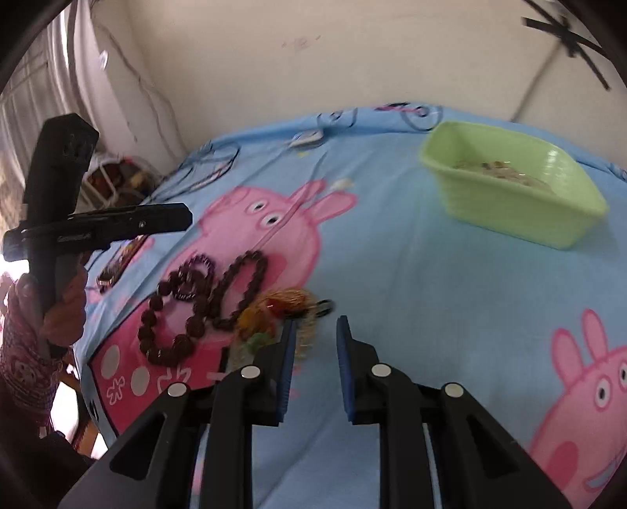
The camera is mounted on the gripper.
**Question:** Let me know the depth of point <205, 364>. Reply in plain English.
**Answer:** About 147 mm from the camera.

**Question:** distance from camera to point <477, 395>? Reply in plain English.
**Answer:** It's 89 mm away.

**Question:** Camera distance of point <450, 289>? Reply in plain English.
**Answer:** 136 mm or so.

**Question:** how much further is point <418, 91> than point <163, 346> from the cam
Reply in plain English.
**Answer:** 136 mm, approximately.

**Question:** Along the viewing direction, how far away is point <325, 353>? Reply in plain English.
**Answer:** Roughly 133 mm.

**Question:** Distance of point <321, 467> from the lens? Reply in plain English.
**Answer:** That's 89 mm.

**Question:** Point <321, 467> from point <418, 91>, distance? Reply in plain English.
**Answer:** About 485 mm apart.

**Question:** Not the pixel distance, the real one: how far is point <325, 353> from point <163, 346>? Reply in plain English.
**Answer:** My estimate is 140 mm.

